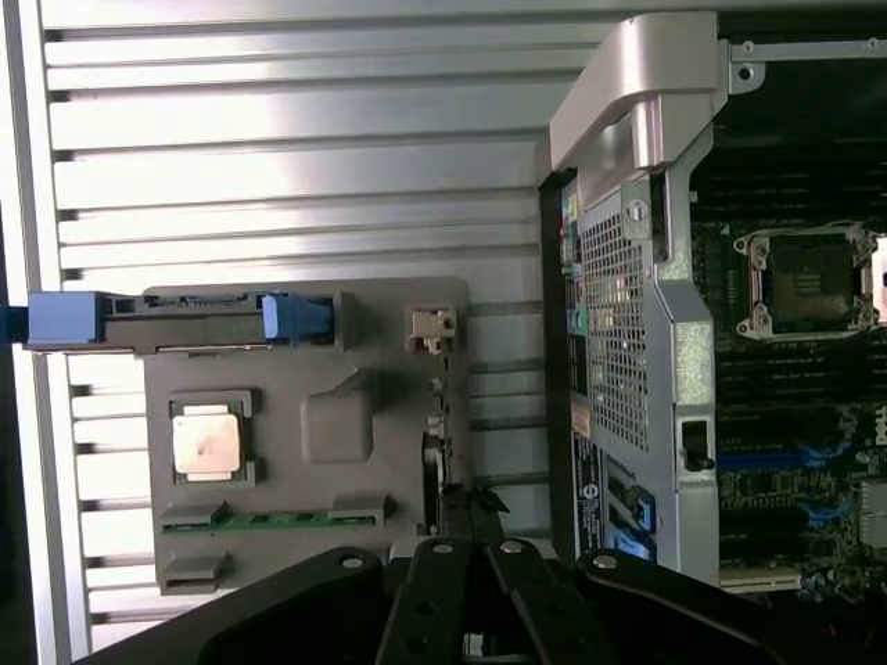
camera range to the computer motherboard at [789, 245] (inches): 14.3
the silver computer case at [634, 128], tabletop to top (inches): 6.7
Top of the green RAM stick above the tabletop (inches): 1.3
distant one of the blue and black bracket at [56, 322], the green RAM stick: green RAM stick
